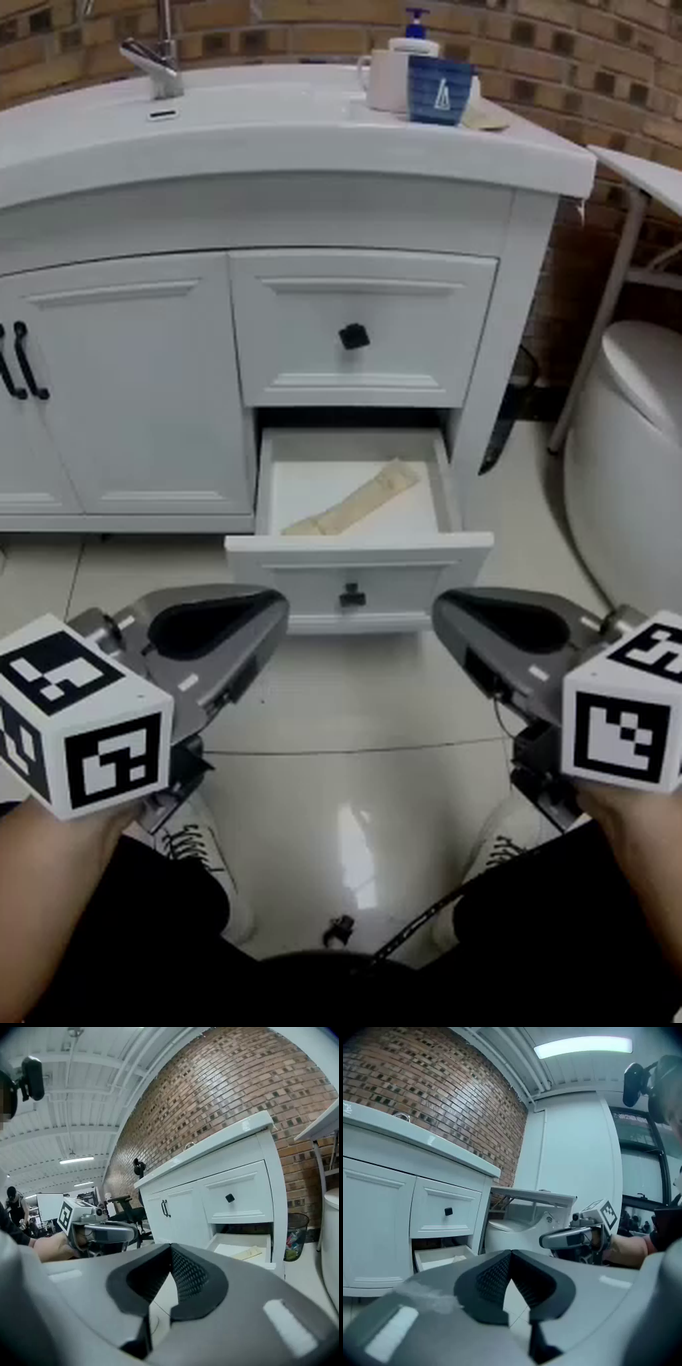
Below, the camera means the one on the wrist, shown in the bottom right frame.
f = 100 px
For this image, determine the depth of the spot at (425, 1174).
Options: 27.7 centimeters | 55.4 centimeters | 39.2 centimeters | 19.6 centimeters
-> 27.7 centimeters
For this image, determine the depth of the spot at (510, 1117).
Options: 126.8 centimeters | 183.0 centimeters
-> 126.8 centimeters
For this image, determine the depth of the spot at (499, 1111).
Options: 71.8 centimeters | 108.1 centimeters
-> 108.1 centimeters
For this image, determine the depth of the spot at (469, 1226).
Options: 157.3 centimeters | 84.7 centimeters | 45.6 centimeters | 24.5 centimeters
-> 45.6 centimeters
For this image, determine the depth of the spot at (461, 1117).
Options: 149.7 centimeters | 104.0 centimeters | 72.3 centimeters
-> 72.3 centimeters
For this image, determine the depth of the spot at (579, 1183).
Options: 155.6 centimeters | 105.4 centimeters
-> 105.4 centimeters
